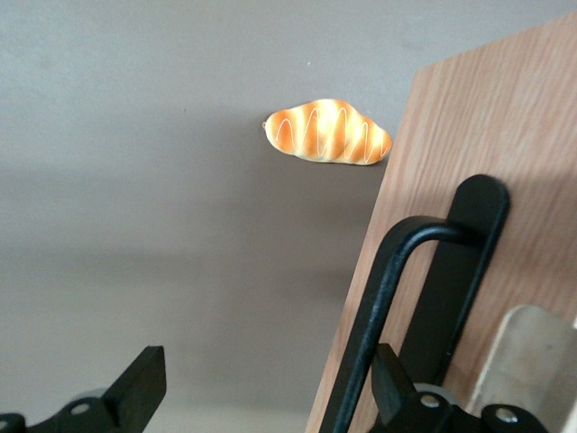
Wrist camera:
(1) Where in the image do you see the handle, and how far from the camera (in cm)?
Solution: [389, 263], 13.1 cm
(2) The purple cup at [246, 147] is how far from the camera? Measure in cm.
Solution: Not found.
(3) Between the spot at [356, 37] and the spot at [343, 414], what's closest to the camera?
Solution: The spot at [343, 414].
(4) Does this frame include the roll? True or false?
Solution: True.
